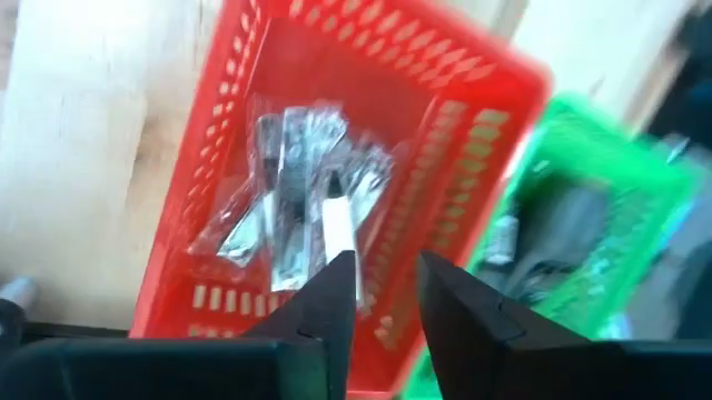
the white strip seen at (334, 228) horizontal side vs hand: left
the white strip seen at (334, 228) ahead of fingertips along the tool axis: 55 mm
